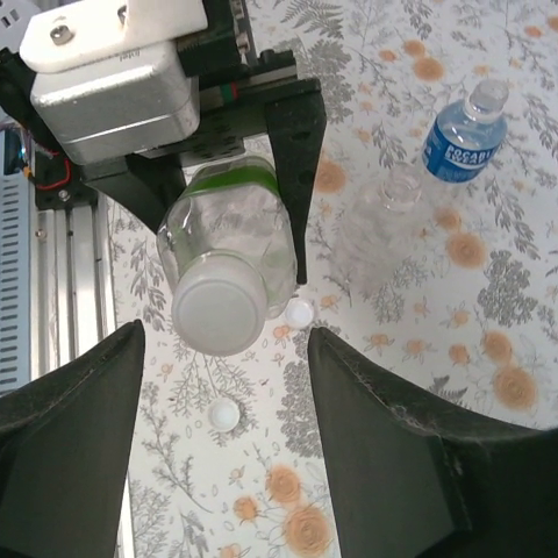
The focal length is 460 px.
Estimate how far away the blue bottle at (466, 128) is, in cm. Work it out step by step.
True size ≈ 5.8 cm
Edge pixels: (440, 113), (499, 146)
Apparent size = √((499 − 440)² + (146 − 113)²) = 68 px
Depth = focal length × true size ÷ apparent size = 460 × 5.8 ÷ 68 = 39.2 cm
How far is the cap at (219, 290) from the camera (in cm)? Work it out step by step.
True size ≈ 3.3 cm
Edge pixels: (219, 255), (219, 355)
Apparent size = 355 − 255 = 100 px
Depth = focal length × true size ÷ apparent size = 460 × 3.3 ÷ 100 = 15.2 cm
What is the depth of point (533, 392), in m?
0.430
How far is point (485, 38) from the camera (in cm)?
61.0
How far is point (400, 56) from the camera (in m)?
0.603
